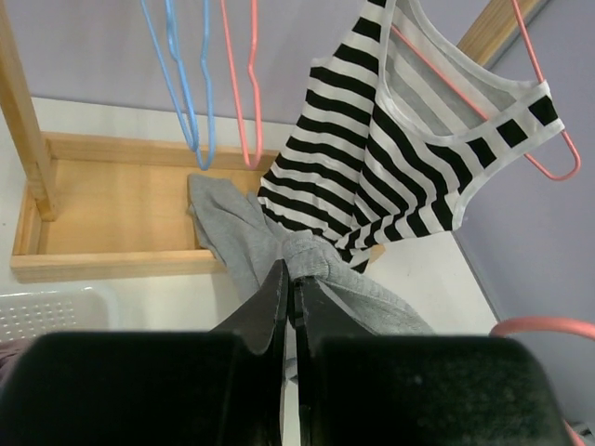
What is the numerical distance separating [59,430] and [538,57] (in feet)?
3.11

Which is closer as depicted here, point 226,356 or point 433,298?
point 226,356

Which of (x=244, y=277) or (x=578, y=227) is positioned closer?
(x=244, y=277)

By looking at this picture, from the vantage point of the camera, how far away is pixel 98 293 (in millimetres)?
409

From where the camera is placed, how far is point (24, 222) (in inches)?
18.66

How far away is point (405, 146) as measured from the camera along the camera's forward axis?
0.52 m

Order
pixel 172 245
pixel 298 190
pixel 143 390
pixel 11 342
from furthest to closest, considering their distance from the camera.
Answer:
pixel 298 190 > pixel 172 245 > pixel 11 342 > pixel 143 390

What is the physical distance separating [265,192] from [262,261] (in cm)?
15.4

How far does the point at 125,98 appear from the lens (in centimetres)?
70.5

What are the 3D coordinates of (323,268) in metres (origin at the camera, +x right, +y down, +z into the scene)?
(0.009, 0.016, 0.136)

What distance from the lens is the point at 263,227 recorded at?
594mm

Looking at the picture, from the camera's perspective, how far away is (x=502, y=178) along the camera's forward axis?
2.668 ft

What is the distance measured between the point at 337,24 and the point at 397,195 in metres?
0.37

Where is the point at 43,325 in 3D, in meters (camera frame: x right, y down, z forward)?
(-0.300, 0.117, 0.421)

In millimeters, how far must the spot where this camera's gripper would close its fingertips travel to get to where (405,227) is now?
387

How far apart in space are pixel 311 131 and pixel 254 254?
0.22 m

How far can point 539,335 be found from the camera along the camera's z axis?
2.441 feet

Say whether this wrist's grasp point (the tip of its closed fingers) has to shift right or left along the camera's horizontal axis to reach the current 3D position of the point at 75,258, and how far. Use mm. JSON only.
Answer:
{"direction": "left", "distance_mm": 291}

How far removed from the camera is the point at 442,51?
1.456 ft

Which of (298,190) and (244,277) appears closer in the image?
(244,277)

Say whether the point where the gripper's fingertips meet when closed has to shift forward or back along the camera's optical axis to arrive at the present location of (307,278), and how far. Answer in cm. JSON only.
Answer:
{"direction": "back", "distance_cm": 2.6}

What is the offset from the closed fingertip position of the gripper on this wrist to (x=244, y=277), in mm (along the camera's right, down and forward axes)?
(-79, 57, 396)

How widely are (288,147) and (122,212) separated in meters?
0.29

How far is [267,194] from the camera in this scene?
0.66m

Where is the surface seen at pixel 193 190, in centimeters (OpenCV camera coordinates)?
(-18.0, -6.2, 61.9)

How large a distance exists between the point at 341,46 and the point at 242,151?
0.27 meters

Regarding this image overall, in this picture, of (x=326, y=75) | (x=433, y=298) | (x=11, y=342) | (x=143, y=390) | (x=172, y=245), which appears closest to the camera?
(x=143, y=390)
